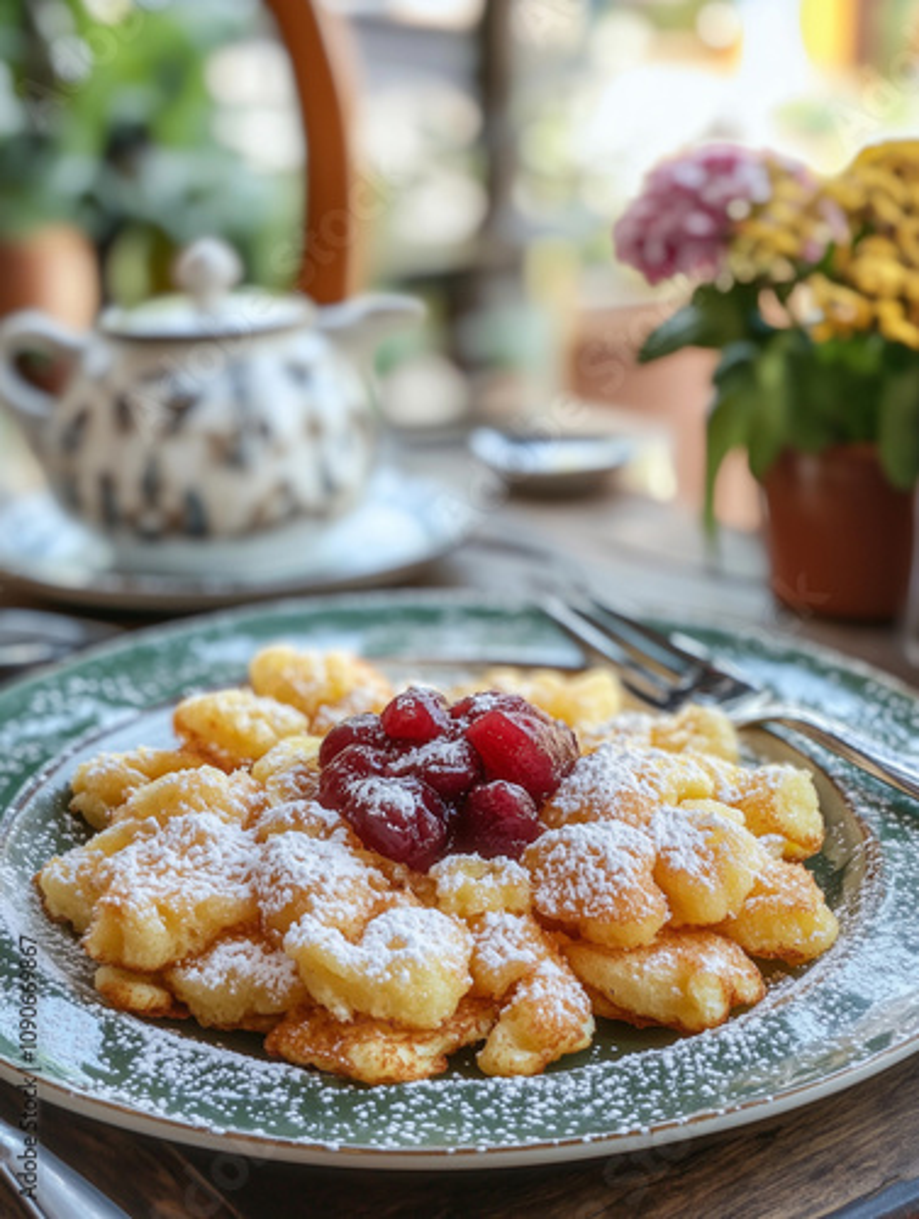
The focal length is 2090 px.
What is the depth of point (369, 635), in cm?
71.6
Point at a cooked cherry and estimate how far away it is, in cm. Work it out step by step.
Location: (398, 820)
Edges: (349, 791), (444, 847)
Span in the image = √((444 - 349)² + (847 - 791)²) = 110 px
Physical span ≈ 2.8 cm
Depth = focal length × physical span / span in the image = 2090 × 2.8 / 110 = 53.2 cm
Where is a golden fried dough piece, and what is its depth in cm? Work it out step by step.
Location: (376, 1044)
Edges: (266, 1047), (486, 1034)
Span in the image = √((486 - 266)² + (1047 - 1034)²) = 220 px
Physical span ≈ 5.3 cm
Depth = focal length × physical span / span in the image = 2090 × 5.3 / 220 = 50.4 cm
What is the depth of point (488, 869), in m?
0.537
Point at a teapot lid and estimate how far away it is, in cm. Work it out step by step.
Location: (208, 303)
Edges: (103, 313), (305, 298)
Span in the image = √((305 - 103)² + (313 - 298)²) = 203 px
Physical span ≈ 7.7 cm
Depth = focal length × physical span / span in the image = 2090 × 7.7 / 203 = 79.3 cm
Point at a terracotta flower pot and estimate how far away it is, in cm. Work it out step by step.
Location: (839, 535)
Edges: (810, 454), (869, 620)
Span in the image = √((869 - 810)² + (620 - 454)²) = 176 px
Physical span ≈ 6.4 cm
Depth = focal length × physical span / span in the image = 2090 × 6.4 / 176 = 76.0 cm
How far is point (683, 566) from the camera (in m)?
0.833
